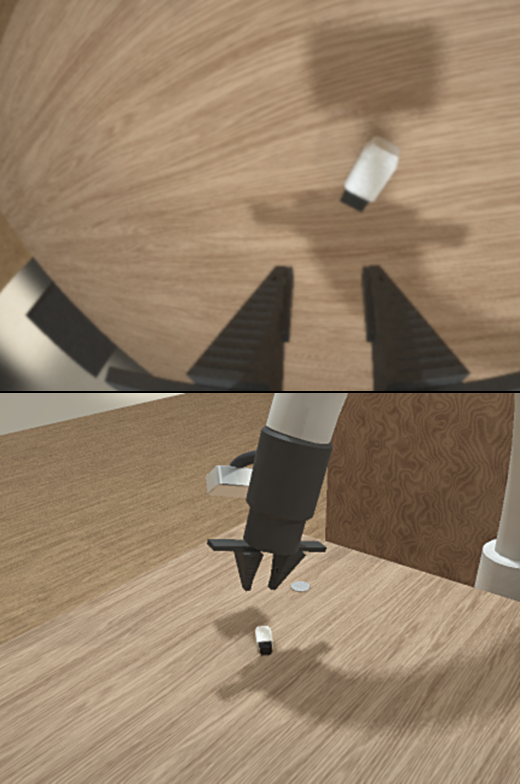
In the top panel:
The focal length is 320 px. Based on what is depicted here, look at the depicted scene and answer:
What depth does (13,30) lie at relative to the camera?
238mm

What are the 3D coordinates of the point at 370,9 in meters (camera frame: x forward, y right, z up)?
(0.118, 0.044, 0.081)

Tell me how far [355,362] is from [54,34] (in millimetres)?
425

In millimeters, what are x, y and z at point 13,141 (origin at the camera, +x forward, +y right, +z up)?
(368, -357, 74)

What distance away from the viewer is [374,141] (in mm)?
145

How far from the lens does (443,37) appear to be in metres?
0.110

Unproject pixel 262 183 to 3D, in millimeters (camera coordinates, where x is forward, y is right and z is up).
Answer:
(205, 2, 8)

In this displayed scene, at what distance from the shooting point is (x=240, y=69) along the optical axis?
16.4 cm

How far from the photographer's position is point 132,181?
0.891 feet

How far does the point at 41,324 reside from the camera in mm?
1437

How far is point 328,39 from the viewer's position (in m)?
0.135

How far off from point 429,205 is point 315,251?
89 mm

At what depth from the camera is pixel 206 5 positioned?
15.0 centimetres

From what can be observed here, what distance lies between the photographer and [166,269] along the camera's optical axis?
0.341 m
